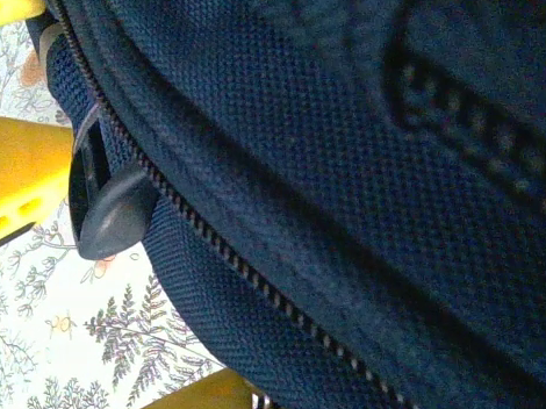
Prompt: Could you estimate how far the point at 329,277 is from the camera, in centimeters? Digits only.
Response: 5.4

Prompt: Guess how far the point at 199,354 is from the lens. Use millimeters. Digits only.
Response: 176

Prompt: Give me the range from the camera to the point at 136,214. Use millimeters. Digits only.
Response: 81

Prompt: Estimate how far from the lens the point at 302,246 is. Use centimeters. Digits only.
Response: 5.5

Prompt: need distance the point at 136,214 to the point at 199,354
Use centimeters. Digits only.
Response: 11.1

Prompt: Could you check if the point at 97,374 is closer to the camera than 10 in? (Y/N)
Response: Y

